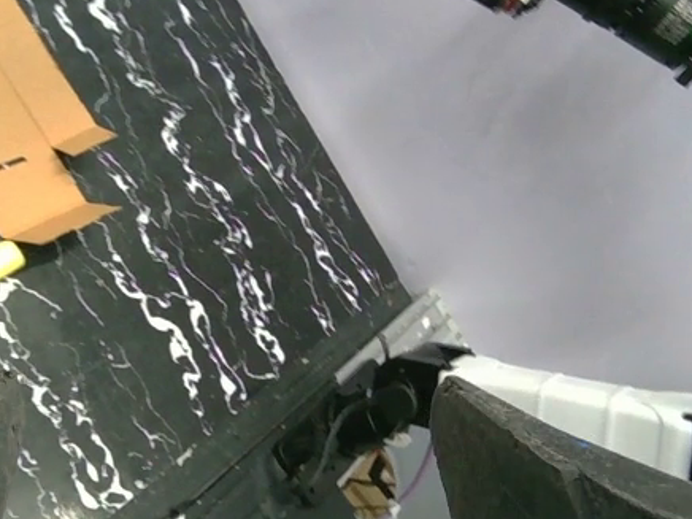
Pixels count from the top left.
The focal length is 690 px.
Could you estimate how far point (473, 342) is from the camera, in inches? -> 37.6in
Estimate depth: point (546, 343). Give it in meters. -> 0.905m
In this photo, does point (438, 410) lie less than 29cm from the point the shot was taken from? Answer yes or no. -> yes
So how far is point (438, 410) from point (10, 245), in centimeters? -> 44.9cm
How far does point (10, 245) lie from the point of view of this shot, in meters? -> 0.497m
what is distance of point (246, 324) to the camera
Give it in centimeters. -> 67.6cm
